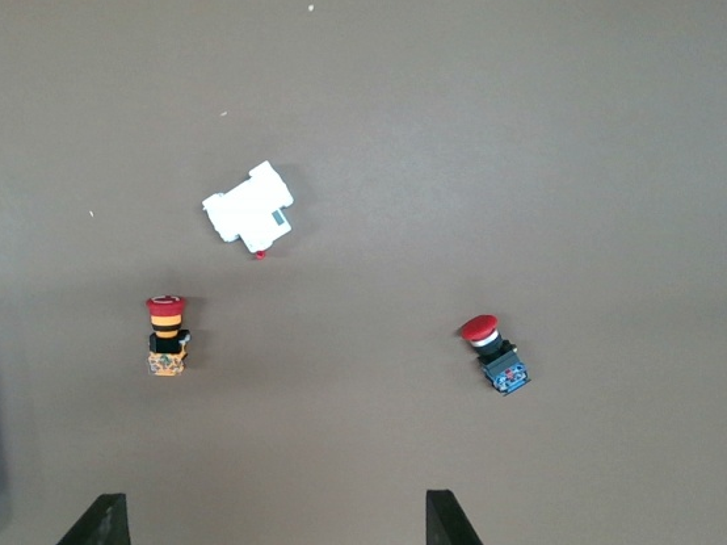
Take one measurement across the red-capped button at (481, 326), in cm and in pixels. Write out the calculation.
Actual size ≈ 3.9 cm
Opposite edges: (463, 338), (497, 317)
Apparent size = sqrt((497 - 463)^2 + (338 - 317)^2) = 40 px
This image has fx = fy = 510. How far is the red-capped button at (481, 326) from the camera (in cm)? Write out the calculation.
Depth = focal length * actual size / apparent size = 510 * 3.9 / 40 = 49.7 cm
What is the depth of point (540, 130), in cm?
49.4
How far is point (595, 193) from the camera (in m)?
0.504
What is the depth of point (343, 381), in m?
0.541
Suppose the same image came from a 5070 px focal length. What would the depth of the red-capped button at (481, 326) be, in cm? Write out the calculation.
Depth = focal length * actual size / apparent size = 5070 * 3.9 / 40 = 494.3 cm
